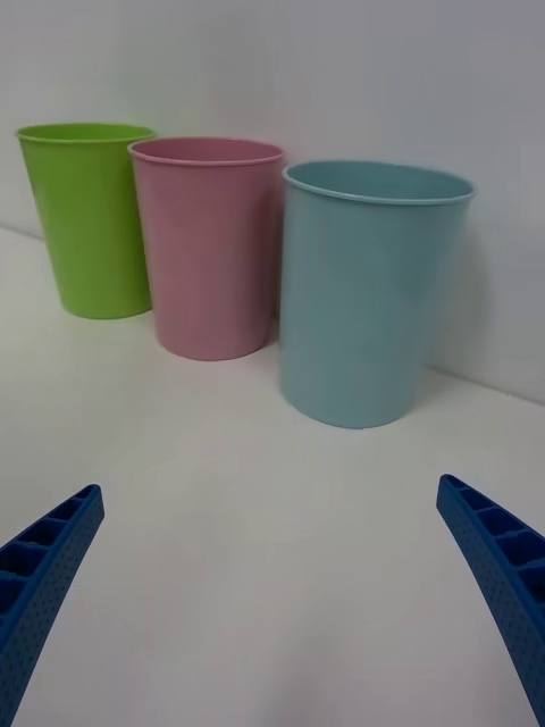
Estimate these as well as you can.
- the light blue bin near (362,268) ↔ the pink bin near (210,228) distance: 16.8 cm
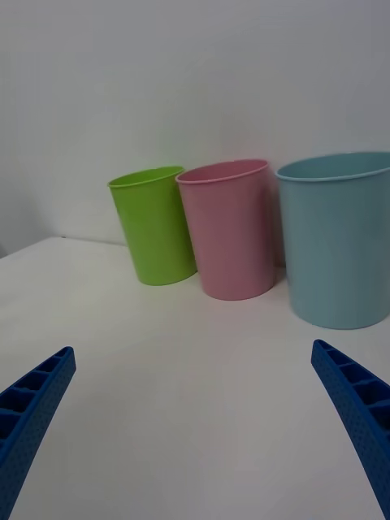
- the light blue bin near (336,226) ↔ the pink bin near (227,217) distance: 17.0 cm
